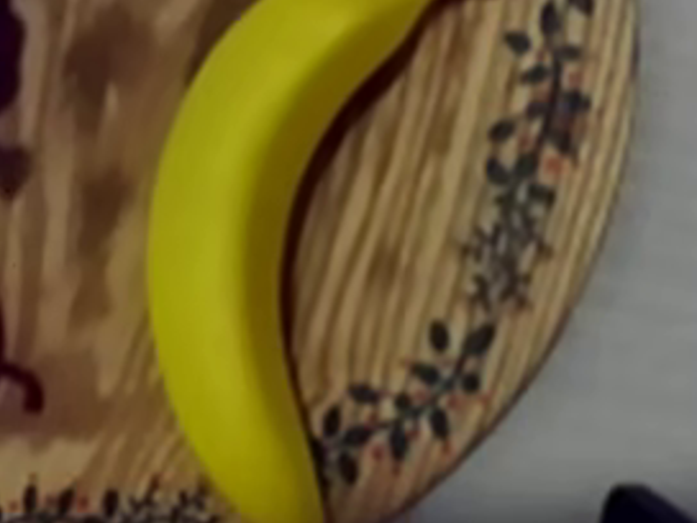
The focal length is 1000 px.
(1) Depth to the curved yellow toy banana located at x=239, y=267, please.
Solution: The camera is 0.237 m from the curved yellow toy banana located at x=239, y=267.
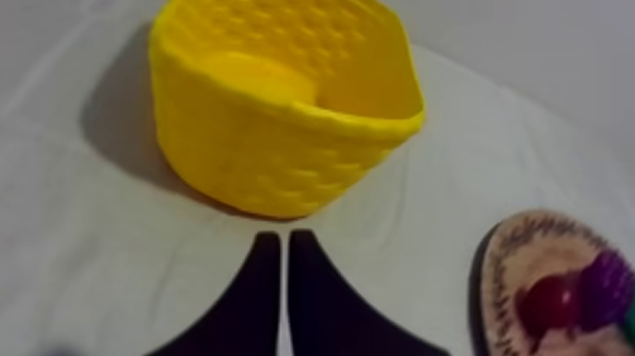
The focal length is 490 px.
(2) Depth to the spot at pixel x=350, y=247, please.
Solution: The camera is 0.385 m from the spot at pixel x=350, y=247.
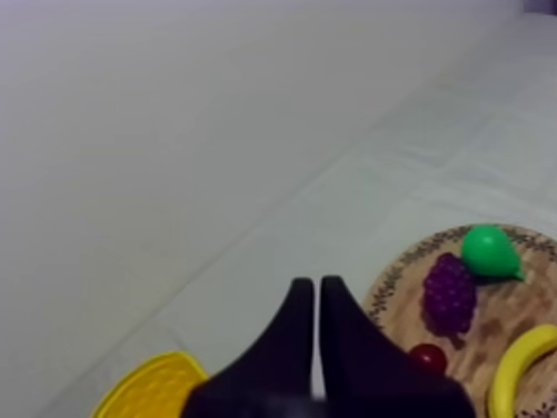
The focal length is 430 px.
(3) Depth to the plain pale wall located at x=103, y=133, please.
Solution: The camera is 0.604 m from the plain pale wall located at x=103, y=133.
